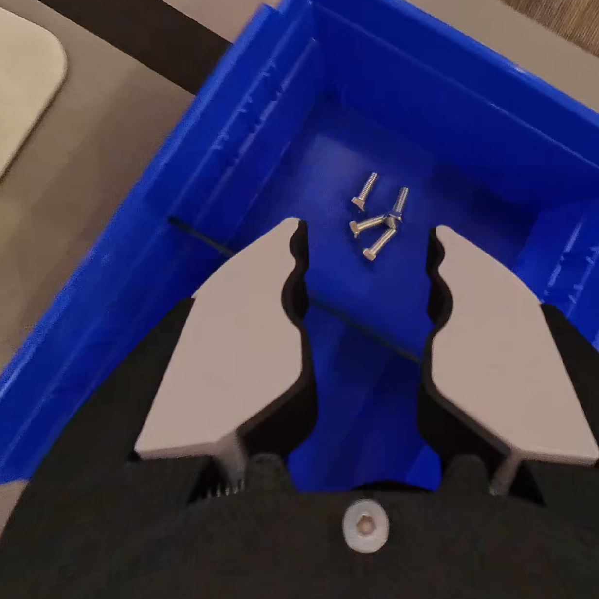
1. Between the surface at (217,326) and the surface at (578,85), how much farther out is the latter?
6.4in
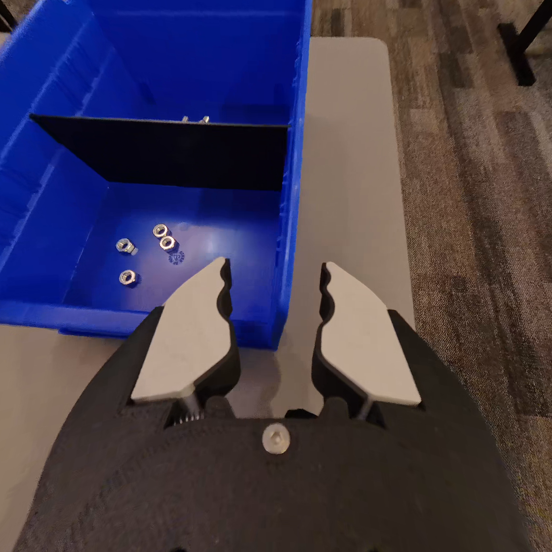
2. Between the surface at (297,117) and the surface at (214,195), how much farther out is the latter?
4.2in
